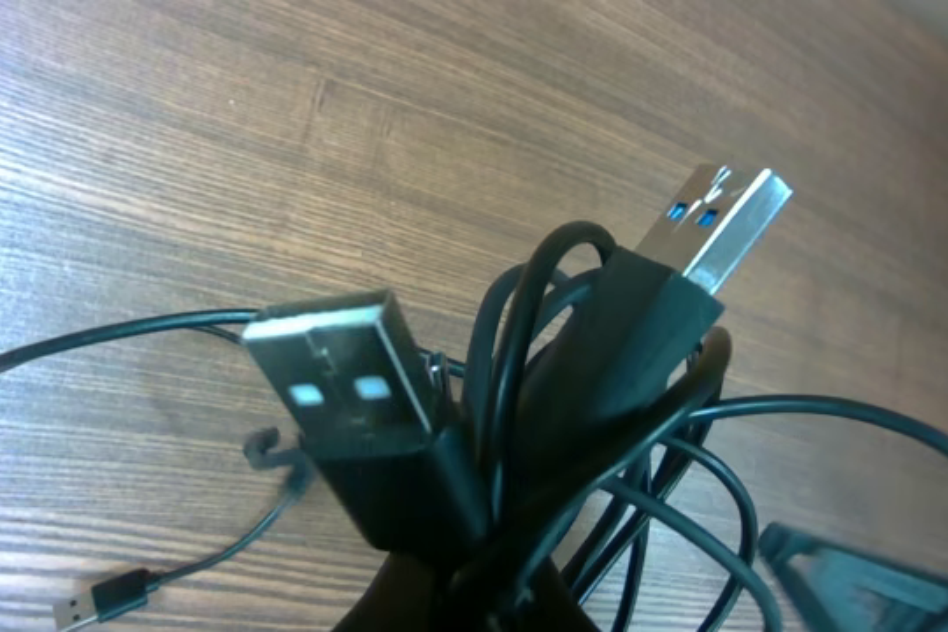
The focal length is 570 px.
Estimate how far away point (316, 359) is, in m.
0.065
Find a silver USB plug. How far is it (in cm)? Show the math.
Location: (330, 344)
Endpoints: (270, 382), (421, 360)
Size in the image = sqrt((421 - 270)^2 + (382 - 360)^2) = 153 px
True size ≈ 1.8 cm
Distance from the camera = focal length * true size / size in the image = 570 * 1.8 / 153 = 6.7 cm
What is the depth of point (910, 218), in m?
0.488
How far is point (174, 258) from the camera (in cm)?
25.0
